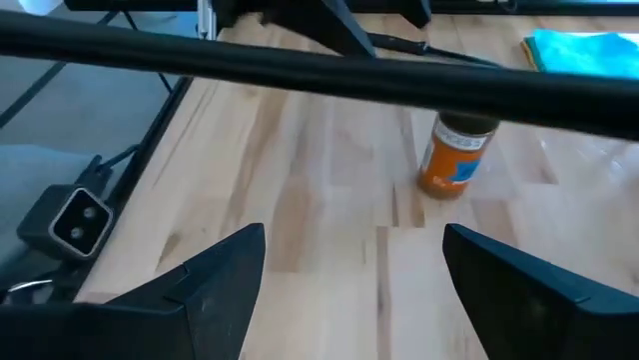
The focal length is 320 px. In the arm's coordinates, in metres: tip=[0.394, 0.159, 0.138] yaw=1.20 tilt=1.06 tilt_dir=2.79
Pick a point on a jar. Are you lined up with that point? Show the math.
Jar: pixel (454, 150)
Going straight down, the gripper lands at: (344, 346)
Error right in the picture ≈ 0.087 m
Error up in the picture ≈ 0.122 m
Picture right, in the arm's axes = (cos(yaw), sin(yaw)) = (cos(1.20), sin(1.20)) = (0.362, 0.932)
Picture up, in the arm's axes = (-sin(yaw), cos(yaw)) = (-0.932, 0.362)
Move = error right · picture right + error up · picture up = 0.087 · (0.362, 0.932) + 0.122 · (-0.932, 0.362) = (-0.082, 0.125) m
Target = tip + move = (0.394, 0.159) + (-0.082, 0.125) = (0.312, 0.284) m
Distance to move = √((-0.082)² + 0.125²) = 0.149 m
Lined up (within 0.02 m)? 0.149 ≥ 0.02, so no
